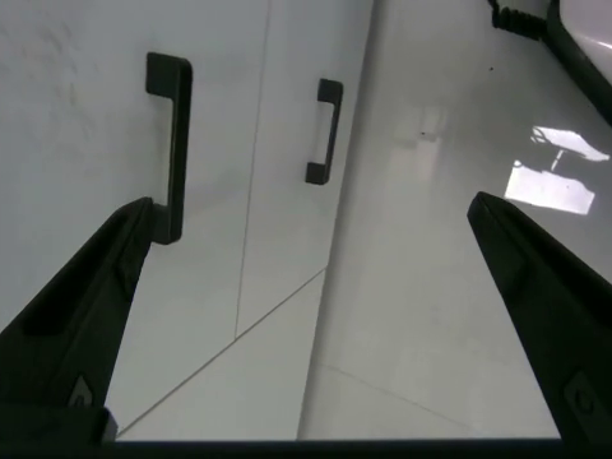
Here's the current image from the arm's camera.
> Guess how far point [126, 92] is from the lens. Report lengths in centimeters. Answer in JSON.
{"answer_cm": 17.6}
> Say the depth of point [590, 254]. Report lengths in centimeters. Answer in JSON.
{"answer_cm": 48.6}
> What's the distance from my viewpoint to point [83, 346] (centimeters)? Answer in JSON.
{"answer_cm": 8.0}
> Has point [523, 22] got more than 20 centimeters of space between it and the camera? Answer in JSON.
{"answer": true}
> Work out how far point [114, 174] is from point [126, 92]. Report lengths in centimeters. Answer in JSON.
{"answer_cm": 3.5}
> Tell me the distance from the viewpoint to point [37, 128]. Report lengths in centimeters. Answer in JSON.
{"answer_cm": 14.6}
